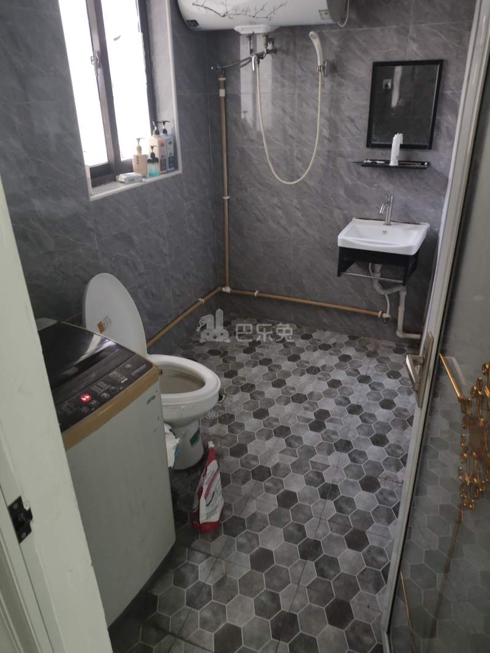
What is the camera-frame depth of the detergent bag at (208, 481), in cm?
174.0
